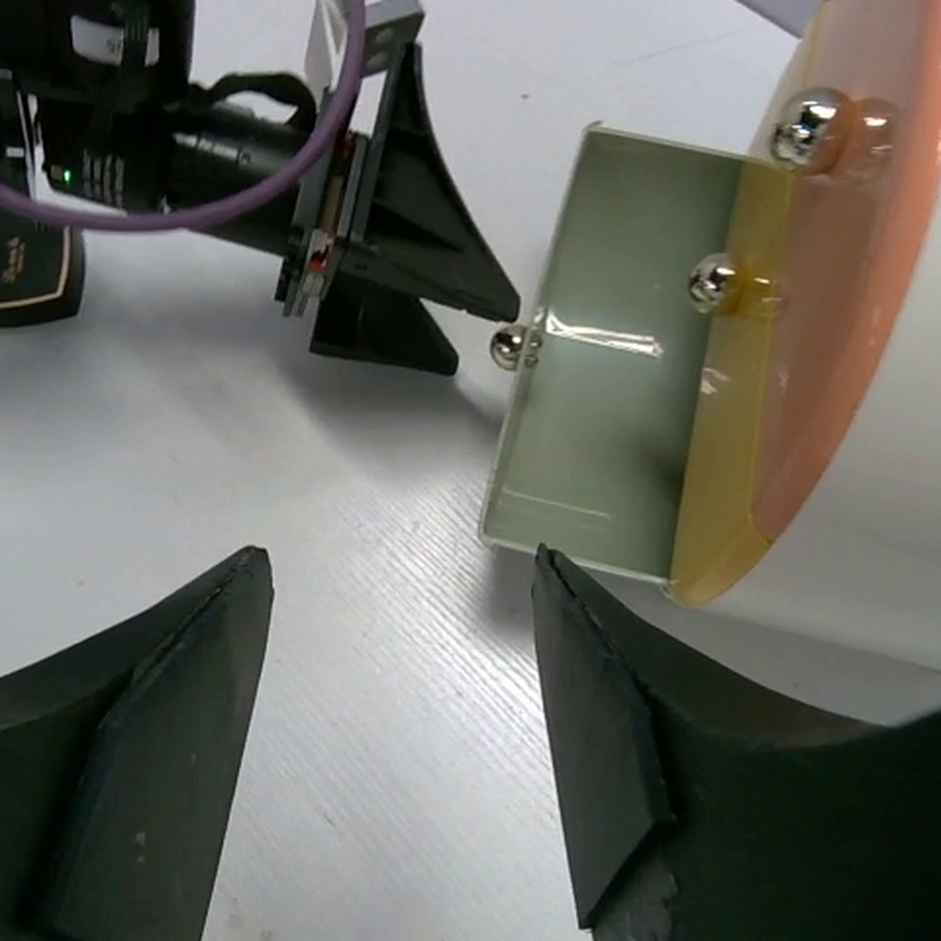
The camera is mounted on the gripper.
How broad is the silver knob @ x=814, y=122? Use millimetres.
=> 20 millimetres, roughly.
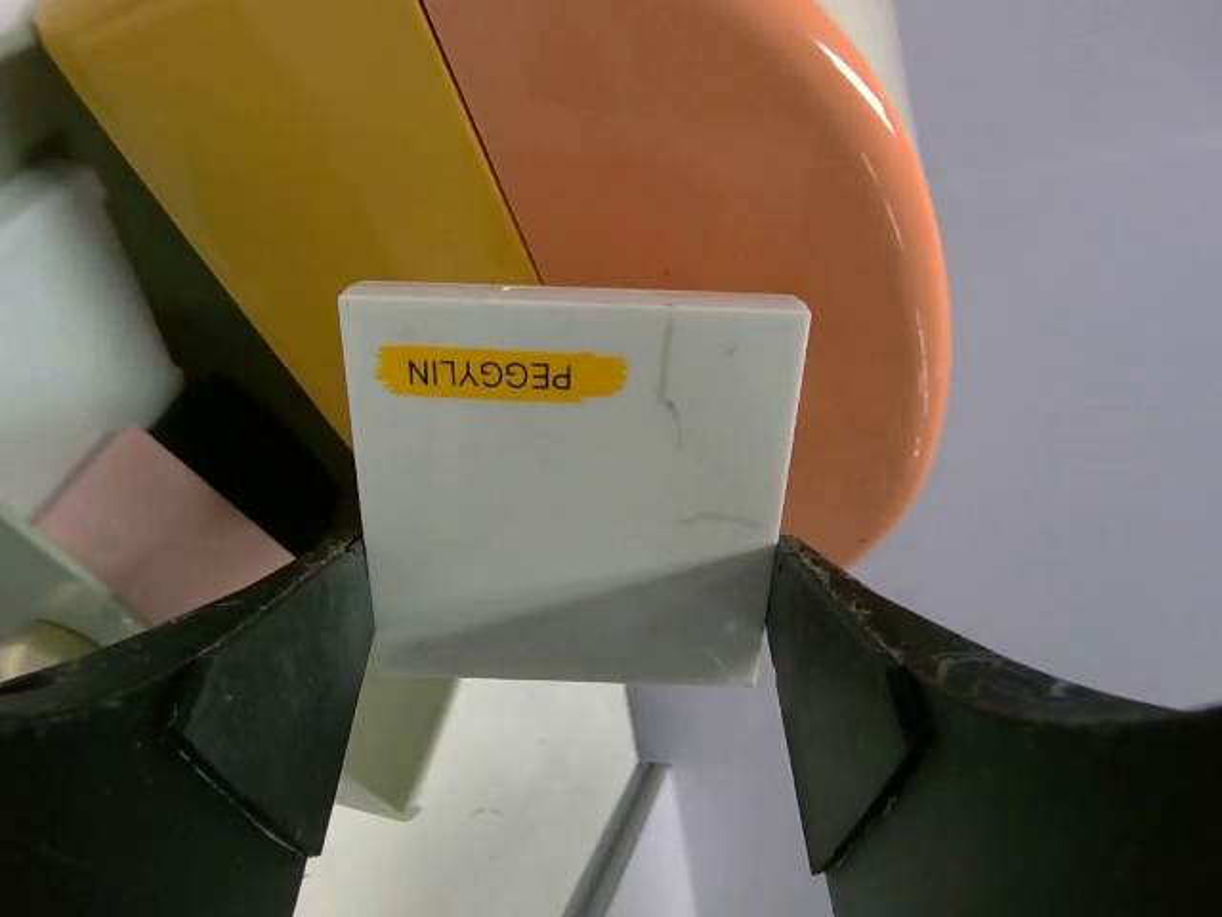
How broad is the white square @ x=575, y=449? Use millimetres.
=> 74 millimetres, roughly.
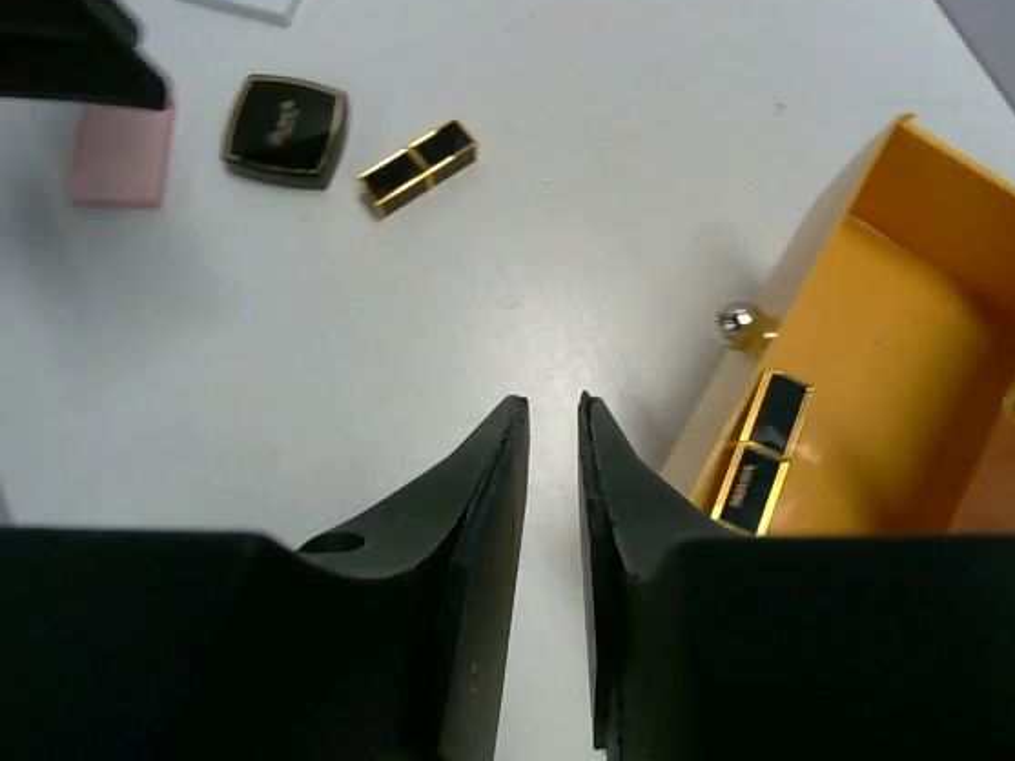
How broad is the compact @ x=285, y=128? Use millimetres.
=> 70 millimetres, roughly.
